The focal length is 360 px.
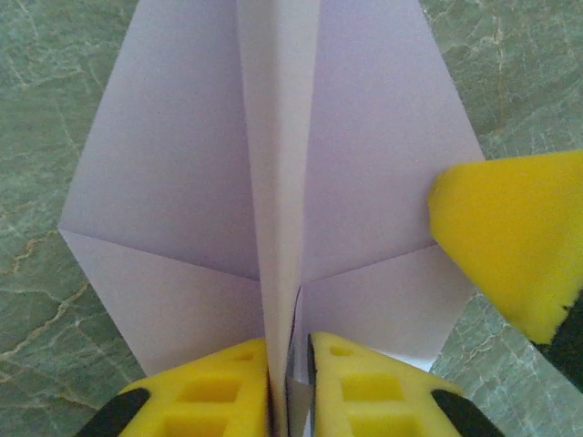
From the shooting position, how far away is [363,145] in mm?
103

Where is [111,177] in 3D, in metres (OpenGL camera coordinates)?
(-0.043, 0.010, -0.087)

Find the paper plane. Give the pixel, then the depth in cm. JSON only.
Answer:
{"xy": [364, 164], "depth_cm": 10.3}

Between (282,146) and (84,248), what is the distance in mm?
55

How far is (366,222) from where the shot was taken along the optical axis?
102mm

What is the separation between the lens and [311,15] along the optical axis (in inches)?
3.77

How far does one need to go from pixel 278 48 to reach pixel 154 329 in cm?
7.9

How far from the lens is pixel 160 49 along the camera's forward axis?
8.9cm

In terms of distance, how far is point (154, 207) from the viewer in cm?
9.1

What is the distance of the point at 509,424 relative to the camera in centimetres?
14.5

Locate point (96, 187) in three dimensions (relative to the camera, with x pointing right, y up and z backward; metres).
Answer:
(-0.046, 0.008, -0.086)

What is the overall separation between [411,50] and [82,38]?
9.0 centimetres

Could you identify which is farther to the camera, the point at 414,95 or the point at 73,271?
the point at 414,95

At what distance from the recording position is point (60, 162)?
0.276 ft

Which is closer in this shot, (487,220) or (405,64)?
(487,220)

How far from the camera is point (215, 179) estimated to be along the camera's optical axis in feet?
0.310

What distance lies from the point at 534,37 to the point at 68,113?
0.164m
